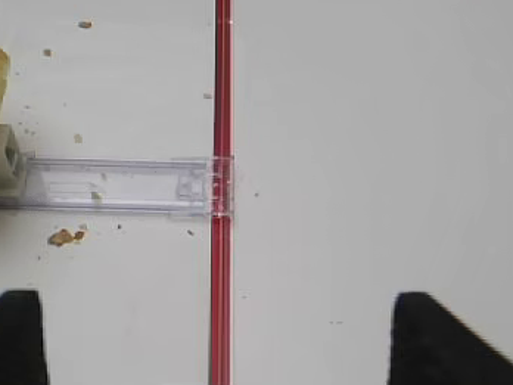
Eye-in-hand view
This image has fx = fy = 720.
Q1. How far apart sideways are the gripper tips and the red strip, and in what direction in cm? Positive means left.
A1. -0.2

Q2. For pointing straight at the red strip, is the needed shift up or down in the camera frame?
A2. down

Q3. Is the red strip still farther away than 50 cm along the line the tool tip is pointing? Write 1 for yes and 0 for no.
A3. 0

